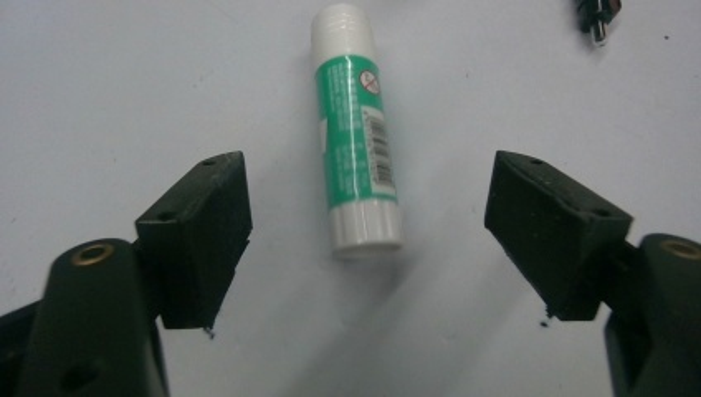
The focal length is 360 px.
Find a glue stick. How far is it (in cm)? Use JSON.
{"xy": [361, 192], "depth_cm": 11.7}
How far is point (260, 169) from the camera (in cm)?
15.0
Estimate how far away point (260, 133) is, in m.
0.155
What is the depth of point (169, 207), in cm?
7.7
